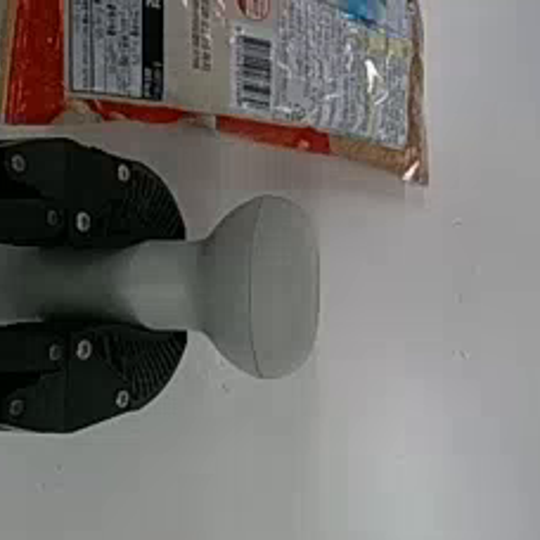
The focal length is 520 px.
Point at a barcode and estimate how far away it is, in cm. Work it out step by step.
Pixel: (252, 55)
Opposite edges: (253, 39), (253, 110)
Span in pixels = 110 − 39 = 71 px
True span ≈ 3.2 cm
Distance = focal length × true span / span in pixels = 520 × 3.2 / 71 = 23.4 cm
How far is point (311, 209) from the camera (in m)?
0.300
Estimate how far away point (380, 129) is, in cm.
28.4
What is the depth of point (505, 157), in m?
0.384
